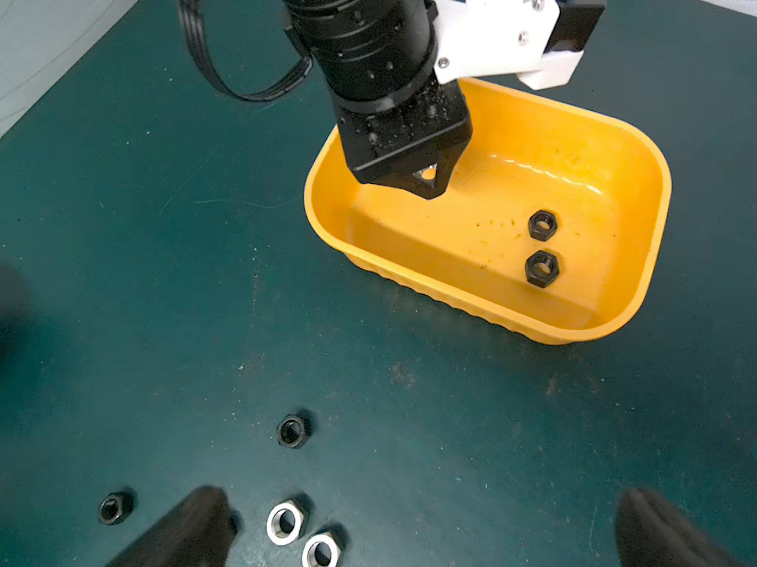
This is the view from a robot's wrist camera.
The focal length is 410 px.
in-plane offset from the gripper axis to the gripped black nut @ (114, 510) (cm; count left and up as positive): [+21.9, -18.2]
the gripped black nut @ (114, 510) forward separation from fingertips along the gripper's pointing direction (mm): 131
